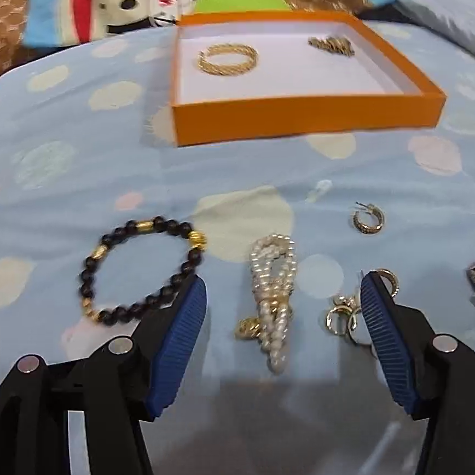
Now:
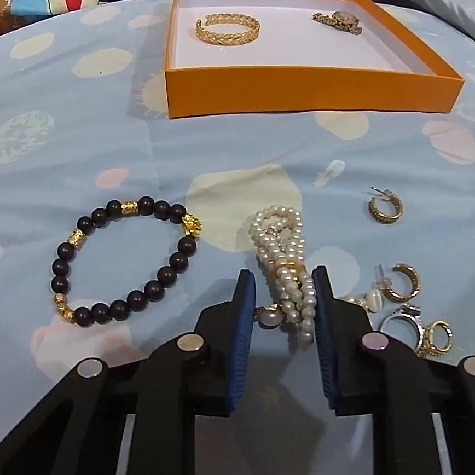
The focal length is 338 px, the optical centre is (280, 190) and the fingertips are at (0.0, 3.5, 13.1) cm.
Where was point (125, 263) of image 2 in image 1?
[142, 273]
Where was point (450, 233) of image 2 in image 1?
[428, 241]
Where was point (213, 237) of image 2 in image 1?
[216, 249]
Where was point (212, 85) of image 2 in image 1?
[213, 117]
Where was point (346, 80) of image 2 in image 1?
[336, 105]
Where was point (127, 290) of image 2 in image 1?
[144, 295]
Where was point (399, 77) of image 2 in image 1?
[384, 99]
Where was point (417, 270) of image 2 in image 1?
[395, 274]
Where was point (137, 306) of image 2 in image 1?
[152, 308]
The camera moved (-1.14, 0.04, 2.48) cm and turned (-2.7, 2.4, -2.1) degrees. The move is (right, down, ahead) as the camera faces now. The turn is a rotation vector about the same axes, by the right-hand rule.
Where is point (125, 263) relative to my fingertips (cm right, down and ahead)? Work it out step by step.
In image 1: (142, 273)
Lens distortion: noticeable, but triangulation still works here
Corrected for the turn = (142, 273) rotated by (2.7, -2.4, 2.1) degrees = (124, 252)
Shift in y = 252 - 263 = -11 px
Pixels from centre = 252 - 190 = 62 px
Depth = (focal length * move down - pixels from centre * move ahead) / shift = (338 * 0.04 - 62 * 2.48) / (-11) = (13.52 - 153.76) / (-11) = -140.24 / (-11) = 12.7 cm
Right of the camera ~ -6.4 cm
Down from the camera ~ 3.0 cm
Offset = (right, down, depth) - fingertips = (-6.4, 3.0, 12.7) - (0.0, 3.5, 13.1) = (-6.4, -0.5, -0.4) cm
Between the fingers? no
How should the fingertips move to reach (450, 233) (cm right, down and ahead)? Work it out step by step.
In image 1: (428, 241)
Lens distortion: too large to triangulate
Depth by eye ~ 15.9 cm
Right of the camera ~ 8.8 cm
Down from the camera ~ 2.3 cm
Offset = (right, down, depth) - fingertips = (8.8, 2.3, 15.9) - (0.0, 3.5, 13.1) = (8.8, -1.2, 2.8) cm
Between the fingers? no
